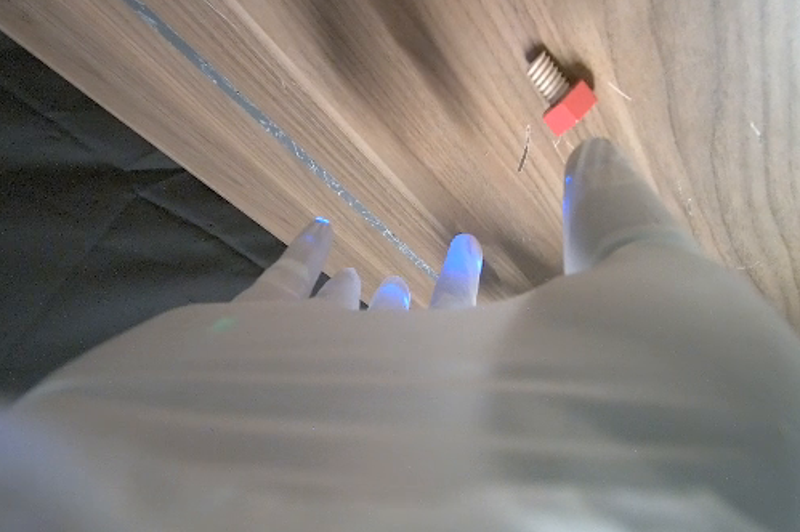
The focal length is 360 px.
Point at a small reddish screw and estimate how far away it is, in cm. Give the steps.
Position in the image: (569, 98)
Edges: (529, 67), (579, 117)
Span in pixels = √((579 - 529)² + (117 - 67)²) = 71 px
Real span ≈ 3.3 cm
Distance = focal length × real span / span in pixels = 360 × 3.3 / 71 = 16.7 cm
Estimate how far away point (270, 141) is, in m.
0.35
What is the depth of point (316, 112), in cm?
28.3
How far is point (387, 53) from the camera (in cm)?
21.0
